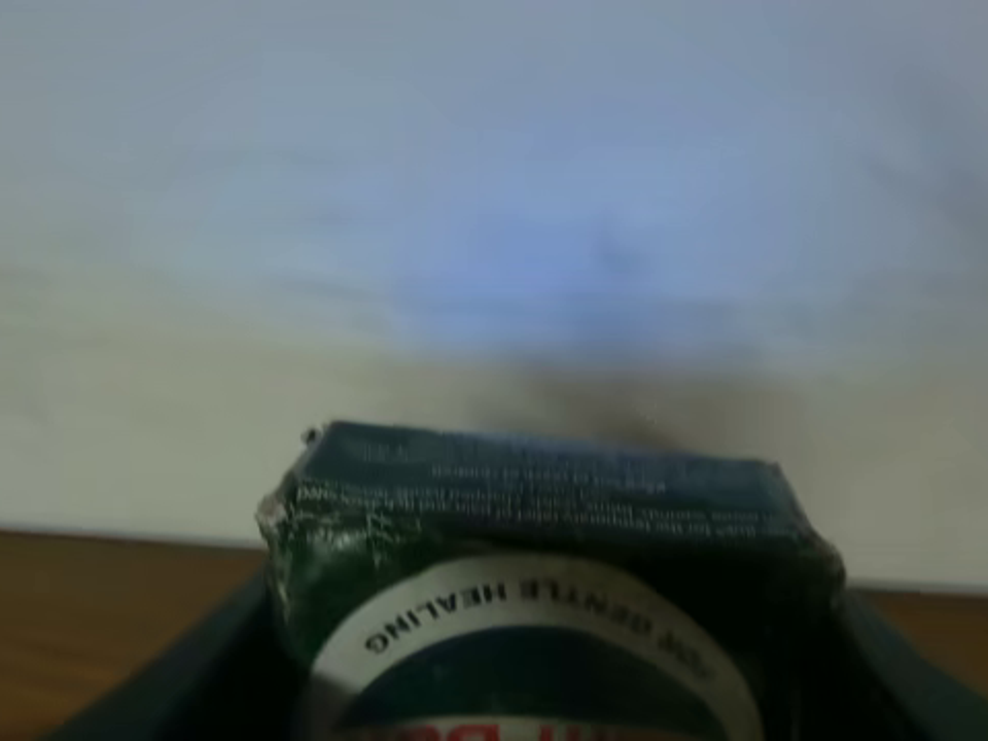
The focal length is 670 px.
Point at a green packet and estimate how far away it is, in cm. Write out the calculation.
Location: (540, 589)
Edge pixels: (270, 581), (842, 581)
Span in pixels = 842 − 270 = 572 px
Actual span ≈ 6.3 cm
Depth = focal length × actual span / span in pixels = 670 × 6.3 / 572 = 7.4 cm
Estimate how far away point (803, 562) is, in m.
0.07
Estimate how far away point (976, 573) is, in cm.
26.6
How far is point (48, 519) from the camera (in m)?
0.28
